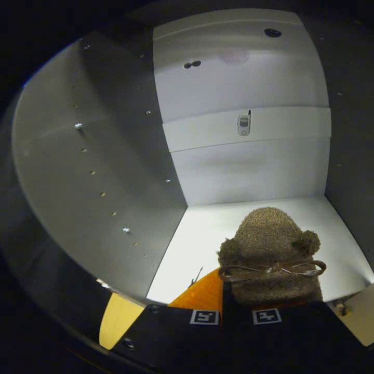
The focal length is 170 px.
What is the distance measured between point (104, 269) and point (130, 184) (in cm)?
14.2

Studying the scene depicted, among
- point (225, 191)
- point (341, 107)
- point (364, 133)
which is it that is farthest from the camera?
point (225, 191)

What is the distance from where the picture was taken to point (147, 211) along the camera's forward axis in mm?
279

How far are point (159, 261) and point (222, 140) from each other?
286mm

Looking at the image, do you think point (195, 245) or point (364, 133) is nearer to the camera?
point (364, 133)

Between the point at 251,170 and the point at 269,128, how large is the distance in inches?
4.27

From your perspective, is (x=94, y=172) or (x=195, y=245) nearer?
(x=94, y=172)

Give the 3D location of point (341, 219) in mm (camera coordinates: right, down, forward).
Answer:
(290, 72, 221)

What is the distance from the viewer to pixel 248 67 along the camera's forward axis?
0.743 ft

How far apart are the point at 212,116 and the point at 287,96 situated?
0.494 feet

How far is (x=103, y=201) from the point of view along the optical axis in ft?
0.642

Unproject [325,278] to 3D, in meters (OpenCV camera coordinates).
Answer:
(0.181, 0.153, 0.146)

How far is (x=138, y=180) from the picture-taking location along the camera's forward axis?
0.269 metres

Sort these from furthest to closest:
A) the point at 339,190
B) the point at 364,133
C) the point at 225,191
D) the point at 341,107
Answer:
the point at 225,191, the point at 339,190, the point at 341,107, the point at 364,133

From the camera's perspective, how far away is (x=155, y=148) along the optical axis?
1.058 feet

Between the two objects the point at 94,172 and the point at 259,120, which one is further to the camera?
the point at 259,120

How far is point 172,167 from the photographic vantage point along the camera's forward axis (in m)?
0.381

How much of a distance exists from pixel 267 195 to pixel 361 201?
216mm

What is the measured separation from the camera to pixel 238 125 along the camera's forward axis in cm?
29.5

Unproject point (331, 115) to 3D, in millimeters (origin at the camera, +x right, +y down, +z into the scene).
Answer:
(255, -165, 205)

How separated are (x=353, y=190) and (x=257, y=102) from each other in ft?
0.830

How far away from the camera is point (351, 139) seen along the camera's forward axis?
0.533 ft

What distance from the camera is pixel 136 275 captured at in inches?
8.42
